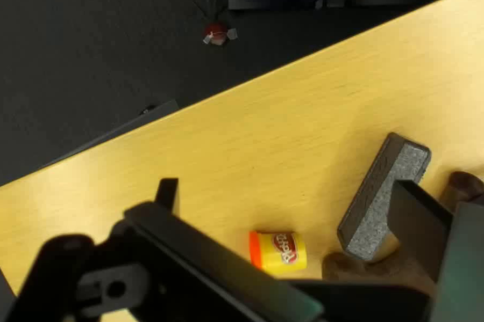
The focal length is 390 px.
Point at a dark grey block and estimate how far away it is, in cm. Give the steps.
Position in the image: (401, 160)
Opposite edges: (351, 253), (412, 142)
Size in the image = sqrt((412 - 351)**2 + (253 - 142)**2) = 127 px
True size ~ 12.3 cm
Depth = focal length * true size / size in the image = 390 * 12.3 / 127 = 37.8 cm
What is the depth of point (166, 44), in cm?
121.1
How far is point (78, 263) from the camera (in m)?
0.094
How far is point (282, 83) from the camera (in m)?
0.417
